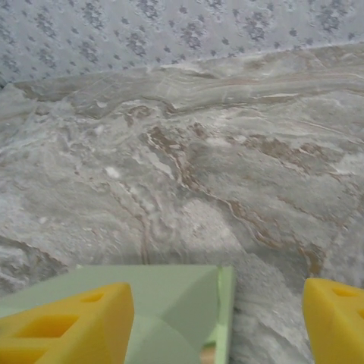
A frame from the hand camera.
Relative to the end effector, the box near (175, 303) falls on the left.
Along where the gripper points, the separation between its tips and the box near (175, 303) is 52 mm.
